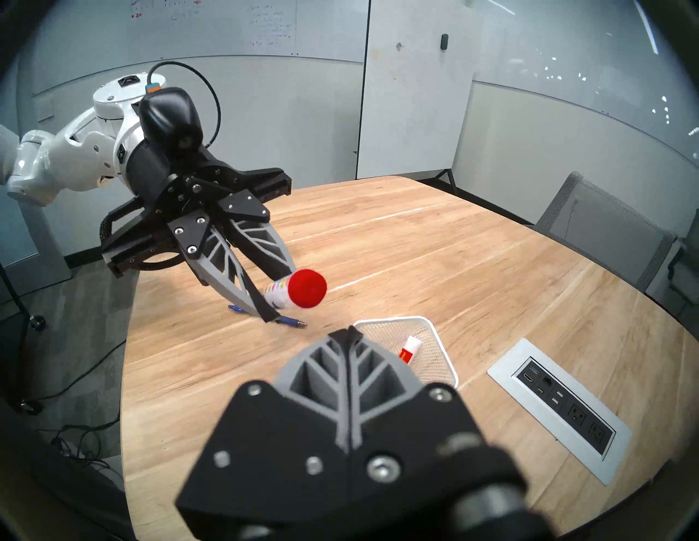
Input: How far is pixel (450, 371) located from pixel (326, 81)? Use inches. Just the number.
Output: 86
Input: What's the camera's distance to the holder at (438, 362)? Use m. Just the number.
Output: 0.28
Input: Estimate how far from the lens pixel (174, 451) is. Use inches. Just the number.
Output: 10
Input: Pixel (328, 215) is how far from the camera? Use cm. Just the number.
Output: 76
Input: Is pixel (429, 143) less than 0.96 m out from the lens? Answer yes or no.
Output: No.
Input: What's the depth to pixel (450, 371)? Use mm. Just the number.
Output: 255
